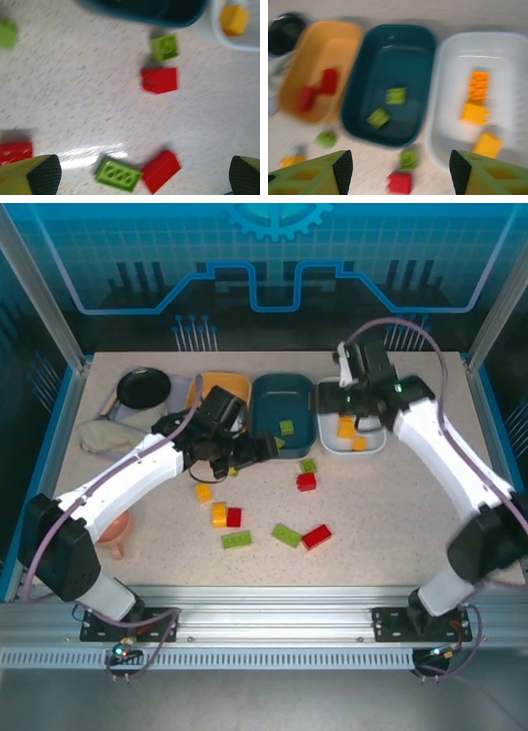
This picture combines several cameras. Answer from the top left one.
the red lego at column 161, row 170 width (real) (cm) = 4
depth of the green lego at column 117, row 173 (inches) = 11
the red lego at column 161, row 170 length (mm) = 62
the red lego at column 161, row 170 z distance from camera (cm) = 30
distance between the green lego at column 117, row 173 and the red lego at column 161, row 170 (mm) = 66
